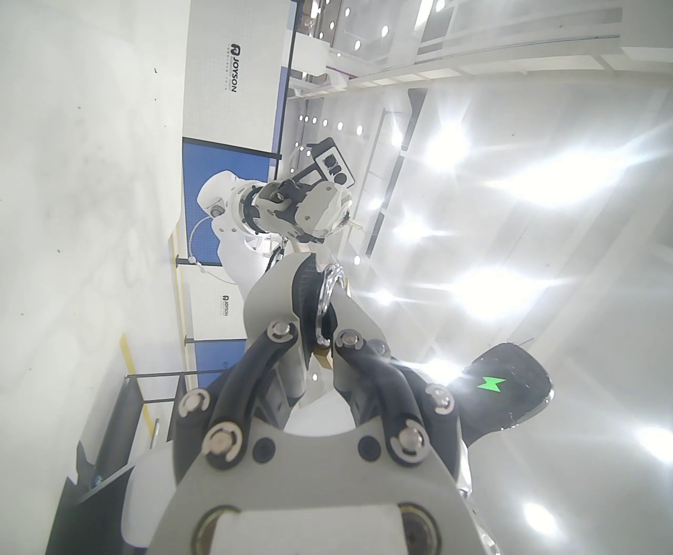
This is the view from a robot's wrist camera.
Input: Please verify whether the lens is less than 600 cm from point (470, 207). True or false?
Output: True
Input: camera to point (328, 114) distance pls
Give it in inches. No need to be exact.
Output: Point (328, 114) sits about 246 in away.
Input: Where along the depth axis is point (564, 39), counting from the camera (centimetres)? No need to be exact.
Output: 232 cm, roughly.
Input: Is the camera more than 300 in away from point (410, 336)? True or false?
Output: False
